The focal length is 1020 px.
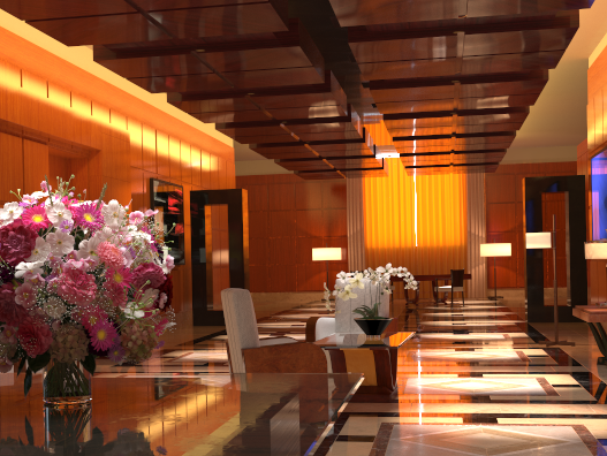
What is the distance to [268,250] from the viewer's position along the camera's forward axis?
30225mm

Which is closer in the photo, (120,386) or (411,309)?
(120,386)

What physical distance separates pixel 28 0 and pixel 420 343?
25.1 ft

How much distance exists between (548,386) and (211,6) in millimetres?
4380

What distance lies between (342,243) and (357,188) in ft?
5.44

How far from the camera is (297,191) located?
98.9 ft

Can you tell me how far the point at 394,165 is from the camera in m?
29.7

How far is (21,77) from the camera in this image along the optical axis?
11648 mm

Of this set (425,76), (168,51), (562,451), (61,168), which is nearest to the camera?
(562,451)

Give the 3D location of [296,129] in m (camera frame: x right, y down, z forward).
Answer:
(-0.12, -1.59, 16.66)

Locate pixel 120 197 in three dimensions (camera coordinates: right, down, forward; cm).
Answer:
(-265, -44, 1466)

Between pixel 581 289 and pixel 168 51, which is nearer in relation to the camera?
pixel 168 51

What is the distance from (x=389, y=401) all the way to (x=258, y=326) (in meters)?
10.2

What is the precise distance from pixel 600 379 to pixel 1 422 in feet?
25.8

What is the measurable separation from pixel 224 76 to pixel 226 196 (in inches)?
268

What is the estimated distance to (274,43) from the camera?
33.8 feet

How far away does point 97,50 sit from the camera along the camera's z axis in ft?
34.7

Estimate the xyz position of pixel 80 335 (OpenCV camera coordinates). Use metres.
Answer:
(-0.61, 0.29, 2.73)

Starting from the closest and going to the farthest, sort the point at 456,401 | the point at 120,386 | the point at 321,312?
1. the point at 120,386
2. the point at 456,401
3. the point at 321,312

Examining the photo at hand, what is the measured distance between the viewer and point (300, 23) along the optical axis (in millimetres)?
10355

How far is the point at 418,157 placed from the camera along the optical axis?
2183 cm

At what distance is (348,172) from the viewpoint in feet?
81.9

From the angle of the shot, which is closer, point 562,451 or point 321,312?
point 562,451
